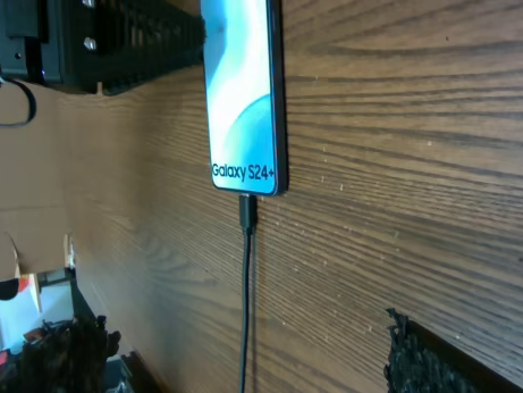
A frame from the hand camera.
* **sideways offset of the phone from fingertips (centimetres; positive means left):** 0.5
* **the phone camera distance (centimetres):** 21.4
